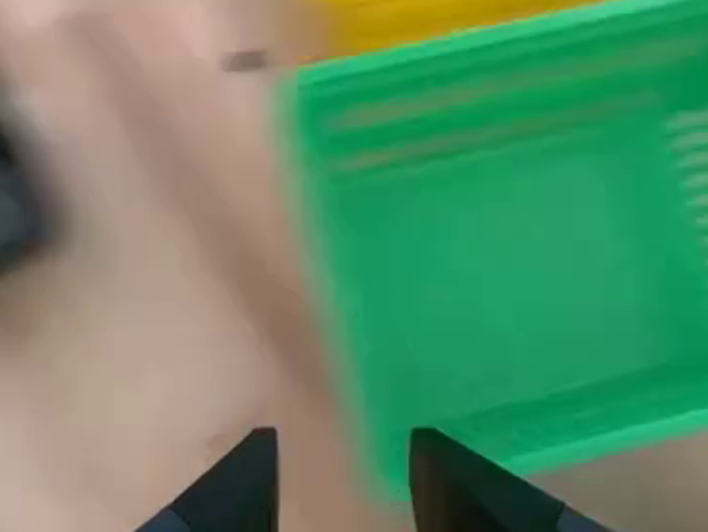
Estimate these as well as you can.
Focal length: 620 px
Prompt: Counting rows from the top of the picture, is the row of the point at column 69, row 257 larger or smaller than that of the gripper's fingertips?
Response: smaller

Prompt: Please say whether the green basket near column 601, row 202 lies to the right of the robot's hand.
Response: yes

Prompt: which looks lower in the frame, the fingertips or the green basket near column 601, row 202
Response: the fingertips

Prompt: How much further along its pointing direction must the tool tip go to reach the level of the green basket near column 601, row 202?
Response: 149 millimetres

